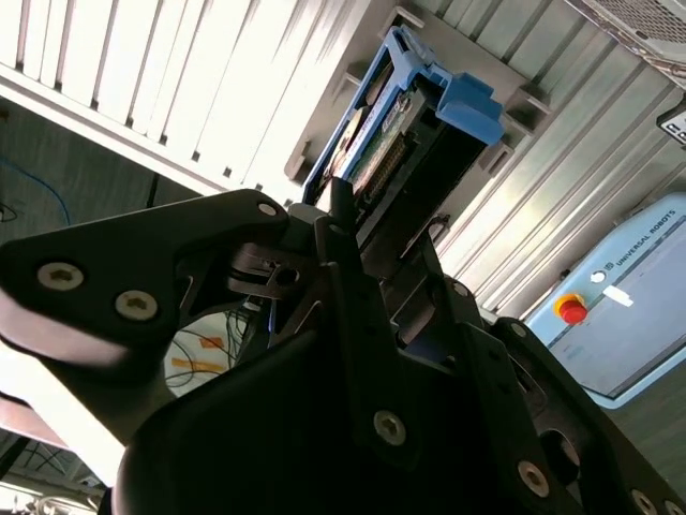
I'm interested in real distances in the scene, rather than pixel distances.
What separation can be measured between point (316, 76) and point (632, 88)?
1.042 feet

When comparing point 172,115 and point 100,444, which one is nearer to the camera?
point 100,444

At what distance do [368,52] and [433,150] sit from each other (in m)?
0.326

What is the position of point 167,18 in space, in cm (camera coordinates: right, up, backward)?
(-17.0, 23.1, -41.2)

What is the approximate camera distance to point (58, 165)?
1.379m

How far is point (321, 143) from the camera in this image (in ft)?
1.516

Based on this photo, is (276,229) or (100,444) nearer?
(100,444)

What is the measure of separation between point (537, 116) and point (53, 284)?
43.2 centimetres

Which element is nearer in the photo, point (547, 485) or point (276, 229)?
point (547, 485)

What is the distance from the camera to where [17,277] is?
65 millimetres

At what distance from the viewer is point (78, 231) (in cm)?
7.7

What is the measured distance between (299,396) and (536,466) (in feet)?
0.139

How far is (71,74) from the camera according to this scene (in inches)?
17.54

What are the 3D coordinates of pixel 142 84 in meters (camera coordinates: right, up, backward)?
(-0.212, 0.181, -0.447)

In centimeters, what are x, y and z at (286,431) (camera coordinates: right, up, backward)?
(-0.9, -2.8, -6.6)

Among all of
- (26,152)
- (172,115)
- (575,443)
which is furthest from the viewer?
(26,152)

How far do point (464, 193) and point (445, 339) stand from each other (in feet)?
1.316

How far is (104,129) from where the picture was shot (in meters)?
0.478

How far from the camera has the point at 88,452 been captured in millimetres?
67

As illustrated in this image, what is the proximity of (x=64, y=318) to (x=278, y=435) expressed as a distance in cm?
3.6

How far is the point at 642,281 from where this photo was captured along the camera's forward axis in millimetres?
509

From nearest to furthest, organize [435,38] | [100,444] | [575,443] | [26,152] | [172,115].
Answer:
[100,444] → [575,443] → [435,38] → [172,115] → [26,152]

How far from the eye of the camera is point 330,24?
0.406 metres
